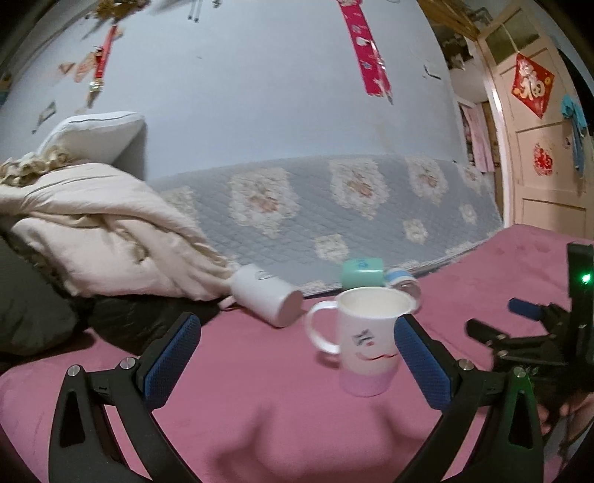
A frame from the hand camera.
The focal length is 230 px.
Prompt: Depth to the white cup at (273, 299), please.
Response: Around 35.6cm

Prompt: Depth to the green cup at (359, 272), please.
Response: Around 45.9cm

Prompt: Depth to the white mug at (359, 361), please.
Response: Around 19.4cm

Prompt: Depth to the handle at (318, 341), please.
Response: Around 24.3cm

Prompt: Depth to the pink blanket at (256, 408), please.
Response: Around 19.1cm

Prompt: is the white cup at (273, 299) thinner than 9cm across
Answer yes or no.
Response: Yes

